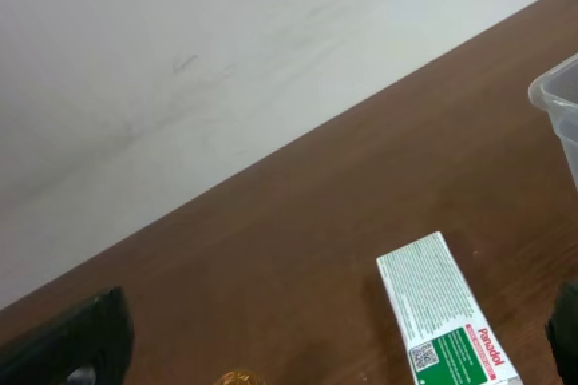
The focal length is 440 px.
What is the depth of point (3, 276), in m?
0.617
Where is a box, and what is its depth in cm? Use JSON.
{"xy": [458, 357], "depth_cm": 23.0}
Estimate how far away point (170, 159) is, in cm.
60.9
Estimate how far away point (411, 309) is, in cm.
27.0
